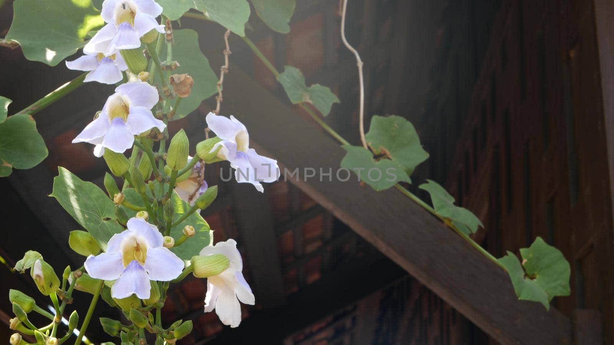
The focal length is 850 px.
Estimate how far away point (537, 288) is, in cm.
102.6
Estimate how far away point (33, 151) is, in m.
0.817
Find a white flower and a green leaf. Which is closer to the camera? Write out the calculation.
White flower: at (135, 261), depth: about 58.7 cm
Green leaf: at (179, 229), depth: about 71.0 cm
Compare the depths: 58.7 < 71.0
Closer to the camera: white flower
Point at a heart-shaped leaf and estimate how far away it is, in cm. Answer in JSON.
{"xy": [86, 206], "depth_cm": 67.7}
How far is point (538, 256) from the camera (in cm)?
105.8
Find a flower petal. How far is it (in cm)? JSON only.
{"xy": [139, 94], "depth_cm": 63.3}
